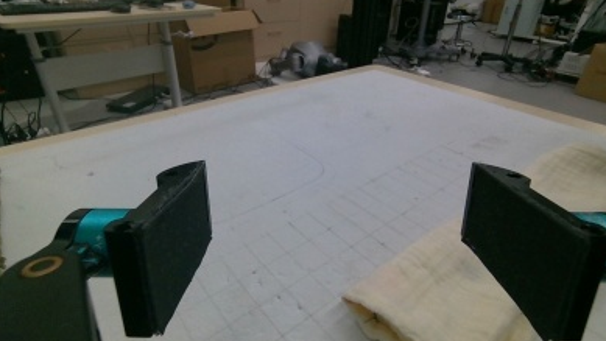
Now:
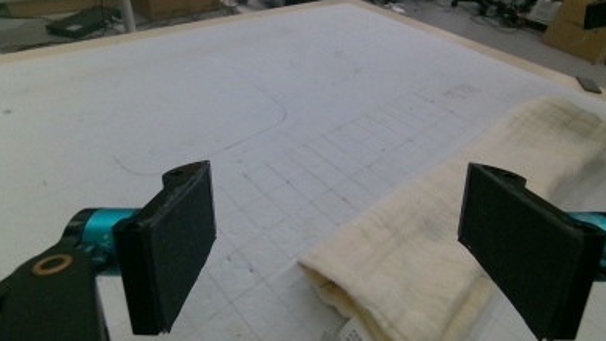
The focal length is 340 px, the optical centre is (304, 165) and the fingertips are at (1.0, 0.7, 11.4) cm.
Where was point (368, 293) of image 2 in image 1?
[409, 323]
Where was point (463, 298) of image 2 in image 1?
[505, 334]
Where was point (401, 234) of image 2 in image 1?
[438, 273]
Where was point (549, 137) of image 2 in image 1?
[582, 182]
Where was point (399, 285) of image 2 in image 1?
[440, 320]
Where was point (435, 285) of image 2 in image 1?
[475, 320]
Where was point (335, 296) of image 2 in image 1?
[379, 331]
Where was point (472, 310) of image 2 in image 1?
out of view
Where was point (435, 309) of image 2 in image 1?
out of view
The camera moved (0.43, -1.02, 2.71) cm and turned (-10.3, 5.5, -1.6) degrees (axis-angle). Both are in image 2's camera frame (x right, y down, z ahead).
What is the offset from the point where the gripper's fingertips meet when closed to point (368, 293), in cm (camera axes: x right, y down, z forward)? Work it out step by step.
In image 1: (409, 323)
Lens distortion: small
With the camera's turn undone = (409, 323) rotated by (10.3, -5.5, 1.6) degrees = (366, 253)
Parallax in y = 253 - 293 = -40 px
Pixels from centre = 253 - 165 = 88 px
Depth = (focal length * move down - pixels from centre * move ahead) / parallax = (340 * (-1.02) - 88 * 2.71) / (-40) = (-346.8 - 238.48) / (-40) = -585.28 / (-40) = 14.6 cm
Right of the camera = (x - centre x) * depth / focal length = (368 - 304) * 14.6 / 340 = 2.7 cm
Down from the camera = (y - centre y) * depth / focal length = (293 - 165) * 14.6 / 340 = 5.5 cm
Offset = (right, down, depth) - fingertips = (2.7, 5.5, 14.6) - (1.0, 0.7, 11.4) = (1.7, 4.8, 3.2) cm
Is that point where the fingertips would close? no
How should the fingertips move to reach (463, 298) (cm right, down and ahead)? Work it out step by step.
In image 1: (505, 334)
Lens distortion: small
With the camera's turn undone = (505, 334) rotated by (10.3, -5.5, 1.6) degrees = (448, 262)
Parallax in y = 262 - 298 = -36 px
Pixels from centre = 262 - 165 = 97 px
Depth = (focal length * move down - pixels from centre * move ahead) / parallax = (340 * (-1.02) - 97 * 2.71) / (-36) = (-346.8 - 262.87) / (-36) = -609.67 / (-36) = 16.9 cm
Right of the camera = (x - centre x) * depth / focal length = (463 - 304) * 16.9 / 340 = 7.9 cm
Down from the camera = (y - centre y) * depth / focal length = (298 - 165) * 16.9 / 340 = 6.6 cm
Offset = (right, down, depth) - fingertips = (7.9, 6.6, 16.9) - (1.0, 0.7, 11.4) = (6.9, 5.9, 5.5) cm
Is that point where the fingertips would close? no
